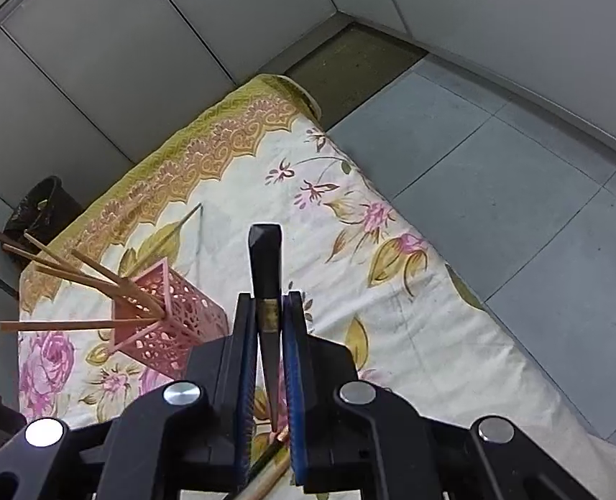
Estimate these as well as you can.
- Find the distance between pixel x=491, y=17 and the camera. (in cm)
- approx. 64 centimetres
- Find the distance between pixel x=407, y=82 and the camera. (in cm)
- approx. 102 centimetres
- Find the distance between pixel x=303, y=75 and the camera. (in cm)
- approx. 127 centimetres
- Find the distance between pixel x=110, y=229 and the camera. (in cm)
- approx. 66 centimetres
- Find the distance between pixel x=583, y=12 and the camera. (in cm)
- approx. 44 centimetres
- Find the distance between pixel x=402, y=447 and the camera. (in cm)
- approx. 7 centimetres
